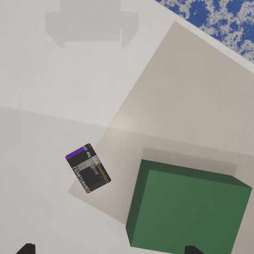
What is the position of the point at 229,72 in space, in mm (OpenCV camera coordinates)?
(177, -97, 425)

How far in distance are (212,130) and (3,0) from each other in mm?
432

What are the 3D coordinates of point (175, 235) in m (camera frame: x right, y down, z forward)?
(0.080, 0.186, 0.398)

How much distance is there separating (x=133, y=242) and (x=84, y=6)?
411 millimetres

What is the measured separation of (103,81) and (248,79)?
259mm

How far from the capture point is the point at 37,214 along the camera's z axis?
40.8 cm

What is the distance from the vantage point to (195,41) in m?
0.405

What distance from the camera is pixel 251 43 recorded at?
1.204m

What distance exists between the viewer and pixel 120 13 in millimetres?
375

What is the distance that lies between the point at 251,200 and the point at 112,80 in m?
0.358

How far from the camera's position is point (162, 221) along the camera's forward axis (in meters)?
0.390

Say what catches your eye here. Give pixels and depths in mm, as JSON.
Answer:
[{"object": "card", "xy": [88, 168], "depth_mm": 409}, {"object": "box", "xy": [185, 209], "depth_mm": 393}]

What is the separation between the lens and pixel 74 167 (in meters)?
0.404

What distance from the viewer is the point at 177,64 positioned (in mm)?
406

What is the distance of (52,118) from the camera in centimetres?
38.4
